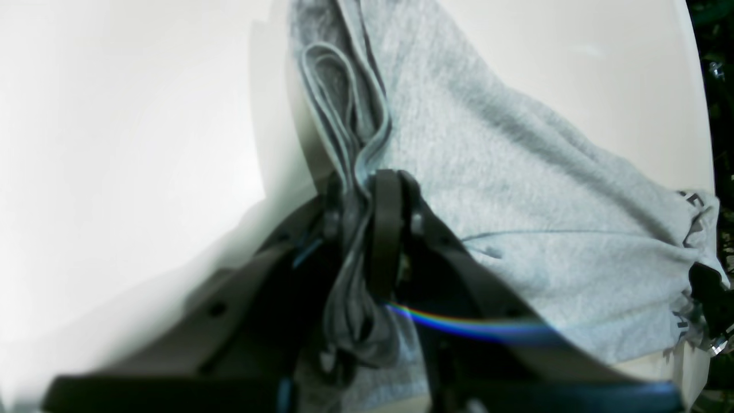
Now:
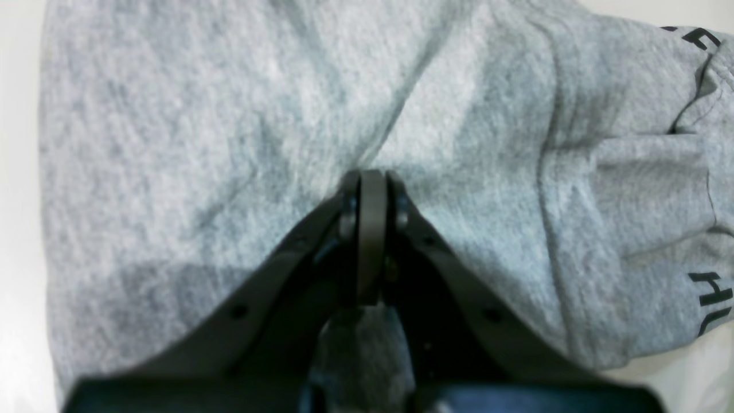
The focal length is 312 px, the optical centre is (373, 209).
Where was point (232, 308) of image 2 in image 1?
on the gripper
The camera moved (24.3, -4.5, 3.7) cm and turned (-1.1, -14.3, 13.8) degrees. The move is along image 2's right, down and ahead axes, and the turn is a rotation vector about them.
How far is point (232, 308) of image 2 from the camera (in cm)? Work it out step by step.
Same point in image 1: it moves with the camera, so can't triangulate
Estimated depth ≈ 6.3 cm
